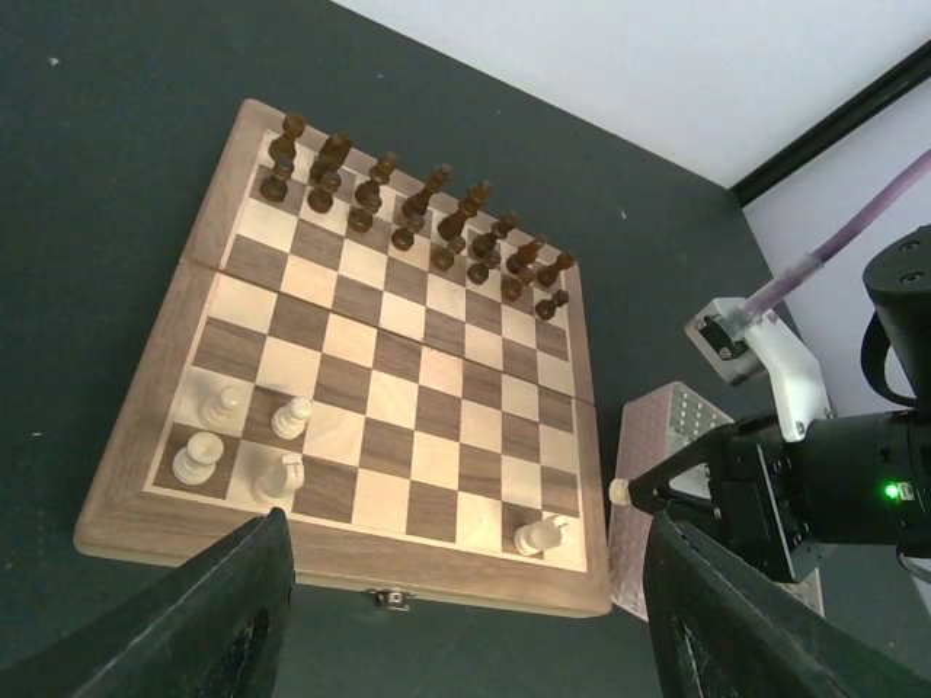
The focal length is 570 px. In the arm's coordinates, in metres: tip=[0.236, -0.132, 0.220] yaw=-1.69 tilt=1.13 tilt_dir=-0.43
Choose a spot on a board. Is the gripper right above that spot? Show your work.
Board: at (451, 436)
Going straight down, the gripper lands at: (202, 656)
Offset right in the image ≈ 0.105 m
Offset up in the image ≈ 0.122 m
Image right, in the arm's axes = (cos(yaw), sin(yaw)) = (cos(-1.69), sin(-1.69)) = (-0.119, -0.993)
Image up, in the arm's axes = (-sin(yaw), cos(yaw)) = (0.993, -0.119)
Move = offset right × image right + offset up × image up = 0.105 × (-0.119, -0.993) + 0.122 × (0.993, -0.119) = (0.109, -0.119) m
Goal = tip + move = (0.236, -0.132) + (0.109, -0.119) = (0.345, -0.251) m
Distance to move = √(0.109² + (-0.119)²) = 0.161 m
Lined up (within 0.02 m)? 0.161 ≥ 0.02, so no
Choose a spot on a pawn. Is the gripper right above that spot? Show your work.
Pawn: at (288, 422)
Going straight down, the gripper lands at: (202, 656)
Offset right in the image ≈ 0.007 m
Offset up in the image ≈ 0.100 m
Image right, in the arm's axes = (cos(yaw), sin(yaw)) = (cos(-1.69), sin(-1.69)) = (-0.119, -0.993)
Image up, in the arm's axes = (-sin(yaw), cos(yaw)) = (0.993, -0.119)
Move = offset right × image right + offset up × image up = 0.007 × (-0.119, -0.993) + 0.100 × (0.993, -0.119) = (0.098, -0.019) m
Goal = tip + move = (0.236, -0.132) + (0.098, -0.019) = (0.334, -0.151) m
Distance to move = √(0.098² + (-0.019)²) = 0.100 m
Lined up (within 0.02 m)? 0.100 ≥ 0.02, so no
